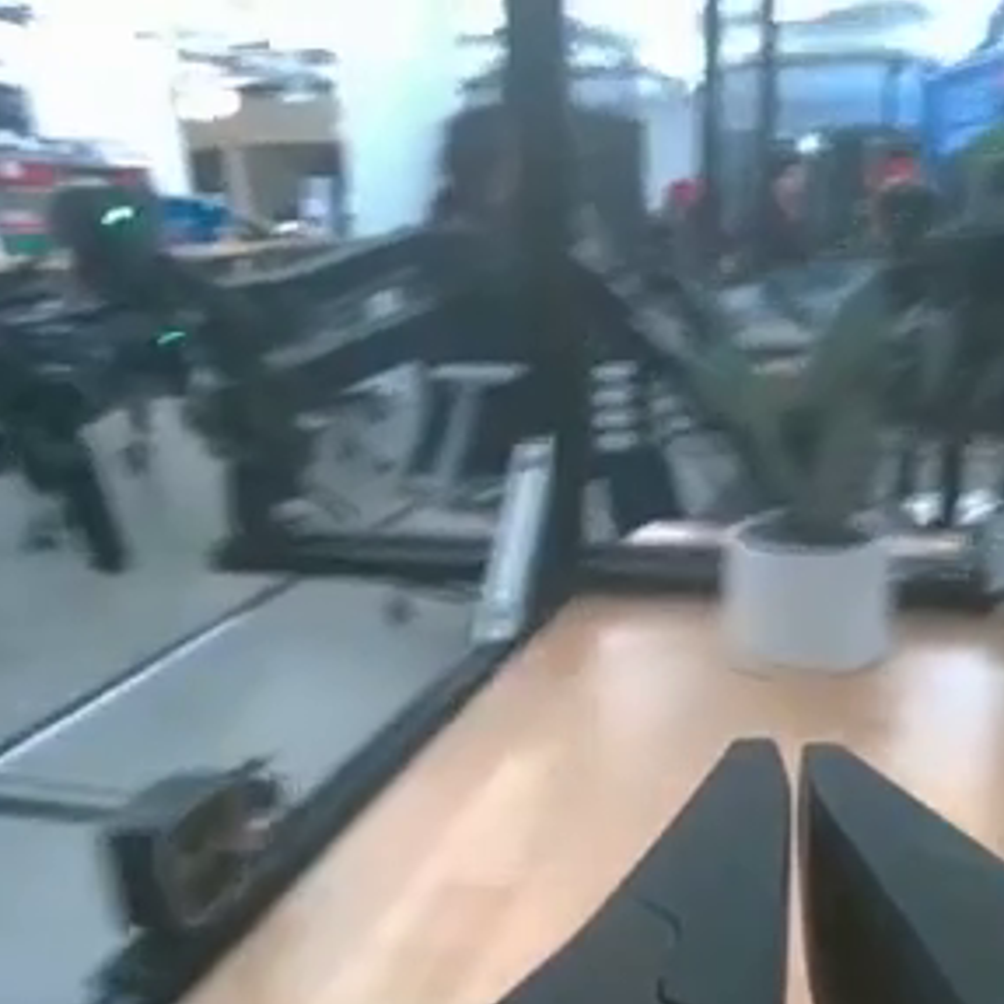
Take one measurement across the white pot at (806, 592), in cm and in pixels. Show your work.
Physical size ~ 10.2 cm
Edge pixels: (722, 592), (890, 592)
Size in the image = 890 - 722 = 168 px
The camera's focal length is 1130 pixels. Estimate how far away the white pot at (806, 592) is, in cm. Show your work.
Distance from the camera = focal length * physical size / size in the image = 1130 * 10.2 / 168 = 68.6 cm
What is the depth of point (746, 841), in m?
0.081
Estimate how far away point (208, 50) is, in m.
4.560
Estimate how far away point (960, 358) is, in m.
0.605
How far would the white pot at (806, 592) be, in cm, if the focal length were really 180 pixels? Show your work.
Distance from the camera = focal length * physical size / size in the image = 180 * 10.2 / 168 = 10.9 cm
